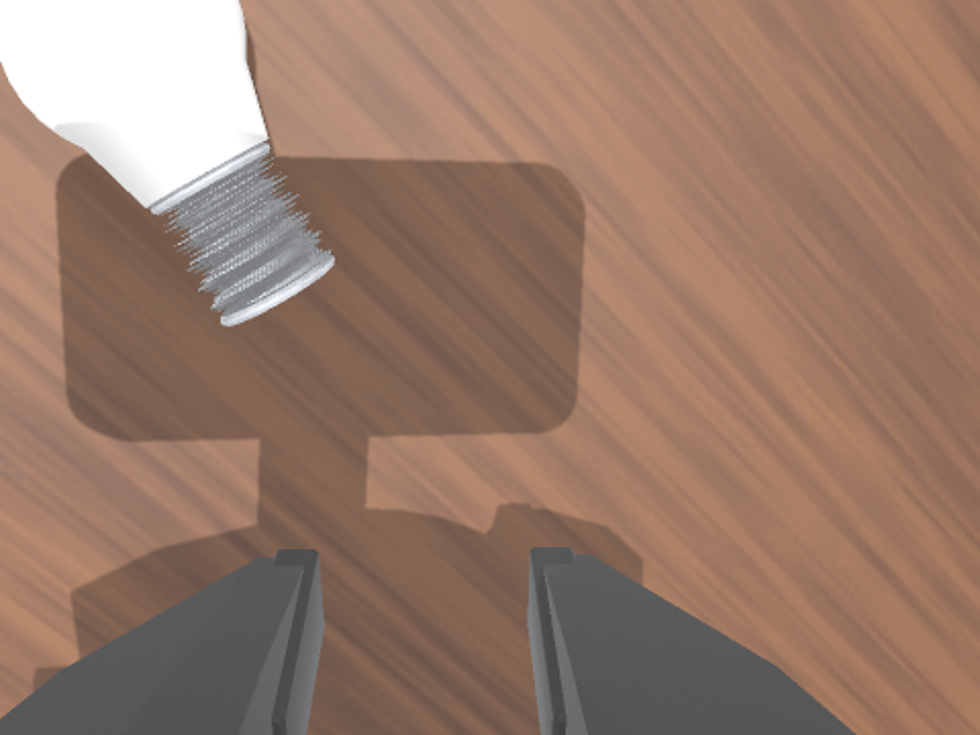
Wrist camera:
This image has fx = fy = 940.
Input: the move, not forward, that aims the claw at the bulb, in centimeters? Roughly is fine. Count left and up as positive.
Output: (3, 6)
Input: How far left/right, up/down and in/out from the fingertips is the surface at column 803, row 174, in centimeters? Roughly is fine. Positive means left and up and forward.
Output: (-6, 4, 5)
Input: Up or down in the image to point at the surface at column 940, row 266?
Output: up
Input: How far is it, along the gripper's heading, from the fingertips to the surface at column 940, row 266, in centimeters? Roughly is fine.
Output: 5
Input: How far should you strafe to line up with the surface at column 940, row 266, in centimeters? Roughly is fine. Use signs: + is left.
Output: -8
Input: How far do I shift left or right to line up with the surface at column 668, row 562, in centimeters? Roughly is fine. Use signs: + is left.
Output: -4
